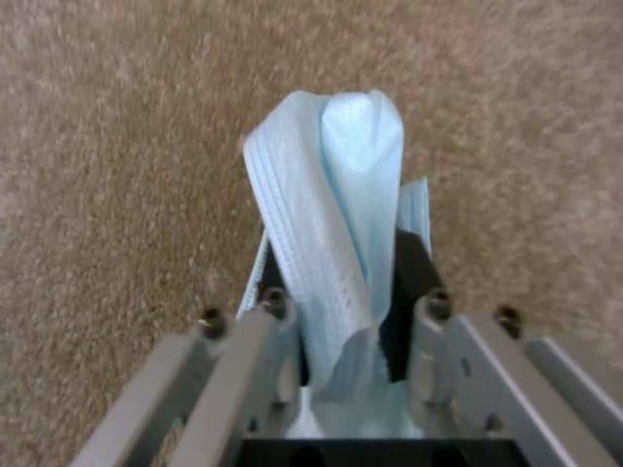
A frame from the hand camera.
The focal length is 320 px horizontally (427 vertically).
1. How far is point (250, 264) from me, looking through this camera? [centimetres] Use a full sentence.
In this image, the depth of point (250, 264) is roughly 13.2 centimetres.
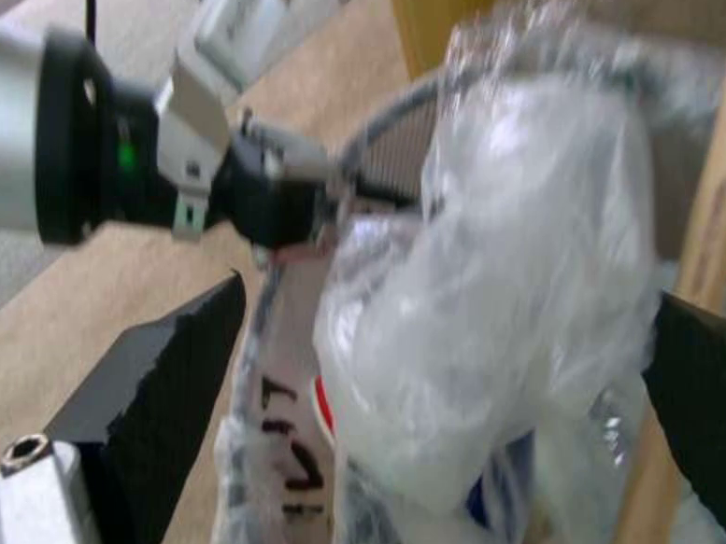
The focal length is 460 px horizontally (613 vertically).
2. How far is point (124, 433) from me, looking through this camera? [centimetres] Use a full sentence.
In this image, the depth of point (124, 433) is roughly 7.6 centimetres.
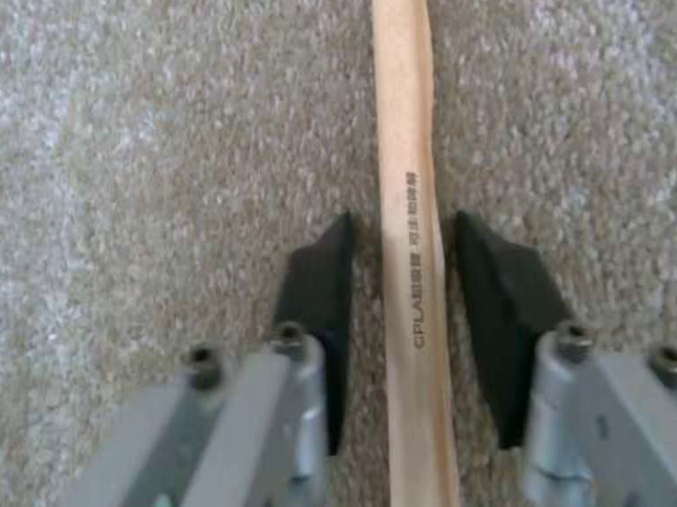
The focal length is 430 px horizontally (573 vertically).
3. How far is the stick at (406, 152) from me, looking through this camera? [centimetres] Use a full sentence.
In this image, the depth of the stick at (406, 152) is roughly 12.0 centimetres.
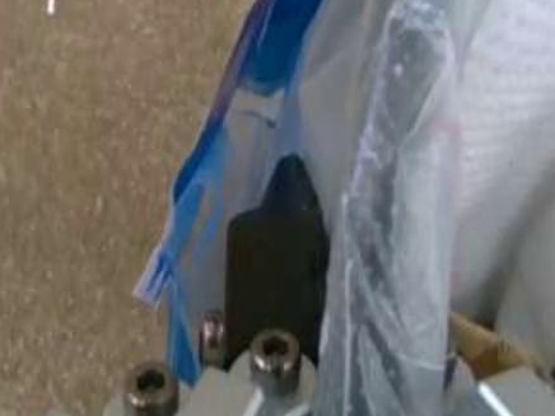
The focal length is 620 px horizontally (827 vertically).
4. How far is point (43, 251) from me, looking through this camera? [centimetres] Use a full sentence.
In this image, the depth of point (43, 251) is roughly 37.4 centimetres.
